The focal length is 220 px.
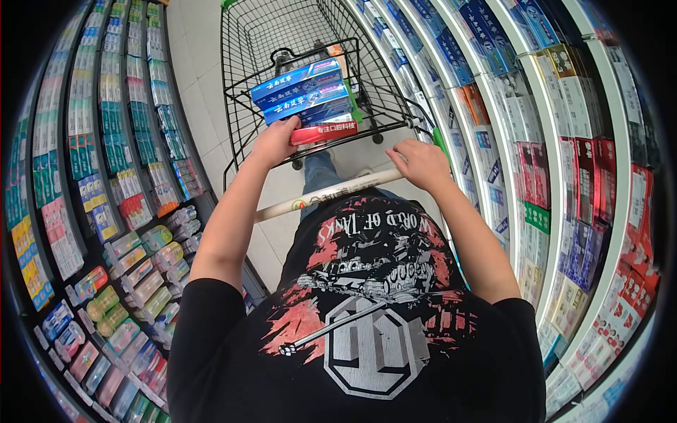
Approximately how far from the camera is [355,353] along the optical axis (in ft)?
0.56

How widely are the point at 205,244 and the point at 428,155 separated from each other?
42.3 cm

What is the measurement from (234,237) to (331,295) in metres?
0.21

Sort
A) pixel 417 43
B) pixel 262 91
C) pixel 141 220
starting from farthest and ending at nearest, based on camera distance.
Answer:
pixel 141 220
pixel 417 43
pixel 262 91

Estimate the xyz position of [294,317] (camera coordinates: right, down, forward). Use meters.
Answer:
(-0.042, 0.097, 0.198)

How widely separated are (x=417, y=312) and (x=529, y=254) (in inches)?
26.25

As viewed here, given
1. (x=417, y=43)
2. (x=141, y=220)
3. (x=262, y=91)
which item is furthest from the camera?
(x=141, y=220)

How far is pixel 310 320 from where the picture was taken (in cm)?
19.5

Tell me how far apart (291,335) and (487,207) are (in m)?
0.92

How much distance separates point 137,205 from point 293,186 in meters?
0.91

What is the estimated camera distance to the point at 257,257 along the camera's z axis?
4.969 ft

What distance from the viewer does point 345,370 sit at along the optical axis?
0.16 meters

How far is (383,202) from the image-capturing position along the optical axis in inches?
14.93

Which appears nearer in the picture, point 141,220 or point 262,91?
point 262,91

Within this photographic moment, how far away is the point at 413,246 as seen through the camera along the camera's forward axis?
11.50 inches

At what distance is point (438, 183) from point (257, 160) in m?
0.35

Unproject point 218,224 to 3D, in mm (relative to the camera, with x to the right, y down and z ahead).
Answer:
(-198, 9, 323)

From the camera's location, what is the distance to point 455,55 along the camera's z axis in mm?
510

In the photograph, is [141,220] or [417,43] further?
[141,220]

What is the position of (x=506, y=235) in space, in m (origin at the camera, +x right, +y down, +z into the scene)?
(0.674, 0.062, 0.671)

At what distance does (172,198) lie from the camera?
101.9cm

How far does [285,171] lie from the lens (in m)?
1.26
